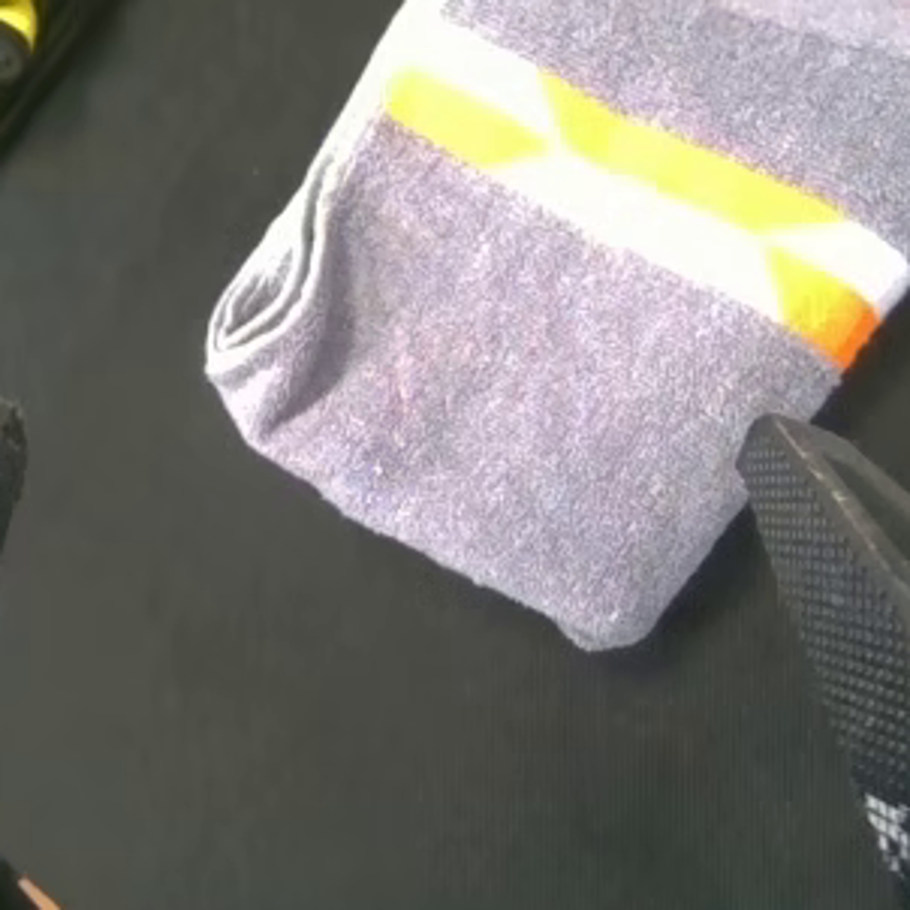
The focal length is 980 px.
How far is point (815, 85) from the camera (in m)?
0.261
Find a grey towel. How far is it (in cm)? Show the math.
Location: (676, 134)
Opposite edges: (389, 27), (842, 367)
Apparent size = sqrt((842 - 389)**2 + (367 - 27)**2) = 566 px
Real size ~ 16.4 cm
Depth = focal length * real size / apparent size = 980 * 16.4 / 566 = 28.4 cm
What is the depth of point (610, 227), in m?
0.277
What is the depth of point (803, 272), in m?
0.258
